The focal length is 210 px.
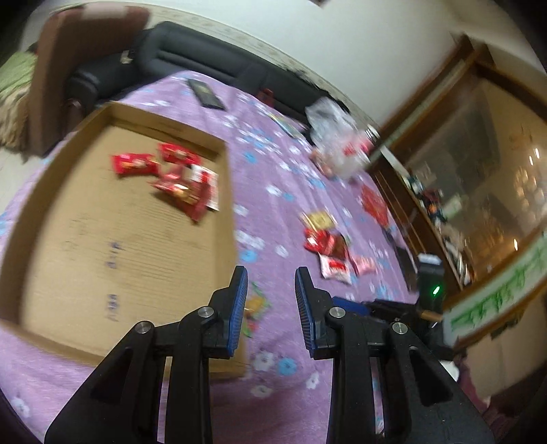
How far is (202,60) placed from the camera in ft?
3.51

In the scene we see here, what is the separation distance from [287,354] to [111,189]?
0.26m

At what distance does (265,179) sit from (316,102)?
1426 millimetres

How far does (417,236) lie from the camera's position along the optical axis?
1.03 m

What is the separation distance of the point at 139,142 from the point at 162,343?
0.929ft

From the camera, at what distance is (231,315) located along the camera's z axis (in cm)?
7.8

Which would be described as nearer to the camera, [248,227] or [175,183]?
[175,183]

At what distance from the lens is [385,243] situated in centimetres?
54.7

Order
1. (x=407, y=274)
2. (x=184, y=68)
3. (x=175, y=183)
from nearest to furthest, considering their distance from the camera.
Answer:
1. (x=175, y=183)
2. (x=407, y=274)
3. (x=184, y=68)

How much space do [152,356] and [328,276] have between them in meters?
0.28

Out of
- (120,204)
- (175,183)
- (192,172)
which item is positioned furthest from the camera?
(192,172)

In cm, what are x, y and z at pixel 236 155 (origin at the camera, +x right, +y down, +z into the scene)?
(-6.4, -12.7, 37.4)

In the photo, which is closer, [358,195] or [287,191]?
[287,191]

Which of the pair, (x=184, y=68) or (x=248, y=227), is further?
(x=184, y=68)

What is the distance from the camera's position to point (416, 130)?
1270 mm

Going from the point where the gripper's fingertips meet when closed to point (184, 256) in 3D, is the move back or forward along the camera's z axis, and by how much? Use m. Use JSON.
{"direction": "forward", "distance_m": 0.069}

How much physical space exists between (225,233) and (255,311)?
0.302ft

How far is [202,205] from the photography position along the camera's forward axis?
231 millimetres

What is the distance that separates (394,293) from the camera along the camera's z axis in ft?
1.35

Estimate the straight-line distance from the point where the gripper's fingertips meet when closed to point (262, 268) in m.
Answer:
0.13

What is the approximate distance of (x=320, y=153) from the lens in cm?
54.0

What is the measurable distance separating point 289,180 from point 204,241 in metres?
0.24

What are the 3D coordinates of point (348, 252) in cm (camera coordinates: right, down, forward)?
(14.6, 5.5, 37.3)

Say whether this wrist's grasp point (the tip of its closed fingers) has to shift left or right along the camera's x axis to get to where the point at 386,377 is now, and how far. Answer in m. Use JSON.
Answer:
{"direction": "right", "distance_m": 0.042}

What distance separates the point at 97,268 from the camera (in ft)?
0.44

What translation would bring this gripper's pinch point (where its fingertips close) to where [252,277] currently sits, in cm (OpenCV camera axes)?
(-2.1, 2.8, 10.7)

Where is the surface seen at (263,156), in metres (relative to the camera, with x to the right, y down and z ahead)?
(-0.015, -0.141, 0.426)
